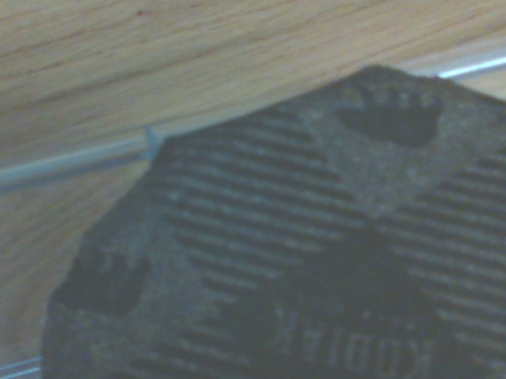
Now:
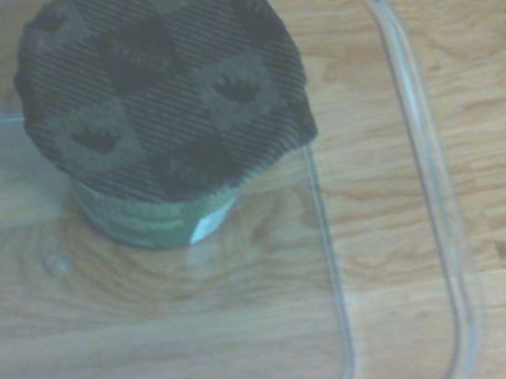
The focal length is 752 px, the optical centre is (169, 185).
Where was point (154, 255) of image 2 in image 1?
out of view
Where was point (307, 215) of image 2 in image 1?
out of view
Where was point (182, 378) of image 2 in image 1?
out of view
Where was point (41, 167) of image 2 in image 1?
out of view
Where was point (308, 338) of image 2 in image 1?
out of view
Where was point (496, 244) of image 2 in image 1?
out of view
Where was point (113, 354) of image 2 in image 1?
out of view
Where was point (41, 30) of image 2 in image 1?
[92, 308]
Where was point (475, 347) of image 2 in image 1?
out of view
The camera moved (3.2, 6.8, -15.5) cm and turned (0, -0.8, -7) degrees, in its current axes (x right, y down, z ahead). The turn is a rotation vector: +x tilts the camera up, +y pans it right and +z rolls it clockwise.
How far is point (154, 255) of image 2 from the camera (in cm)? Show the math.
Match in image 1: out of view, so can't triangulate
Depth: about 31.9 cm
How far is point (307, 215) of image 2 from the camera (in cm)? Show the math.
Match in image 1: out of view, so can't triangulate
Depth: about 32.9 cm
